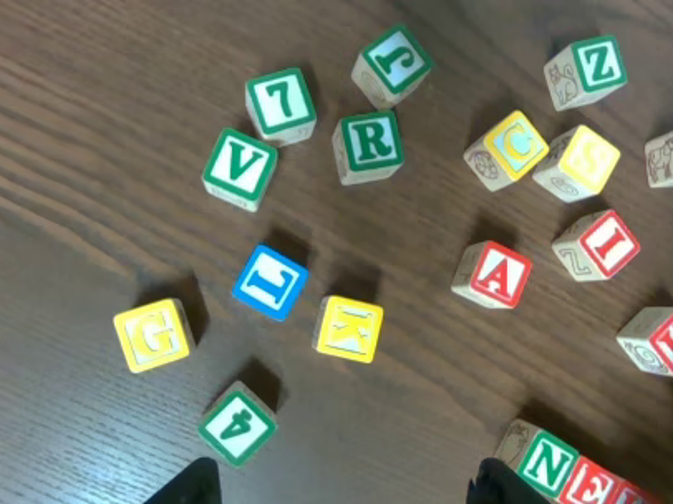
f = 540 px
**Cutting away the image from the bottom up, is the yellow-topped cube at (572, 173) gone before the blue cube at (274, 279)?
(A) no
(B) yes**
(A) no

**In a photo editor, should I drag the yellow-topped cube at (572, 173) right or left to bring it horizontally closer to the yellow cube at (151, 325)?
(A) right
(B) left**
(B) left

**If this photo were mirrored by mistake, on which side of the yellow cube at (151, 325) would the yellow-topped cube at (572, 173) appear, left or right?
(A) left
(B) right**
(A) left

**Taking image rows numbered from the top, is the row of the yellow-topped cube at (572, 173) minus the row of the yellow cube at (151, 325) negative or positive?
(A) positive
(B) negative**
(B) negative

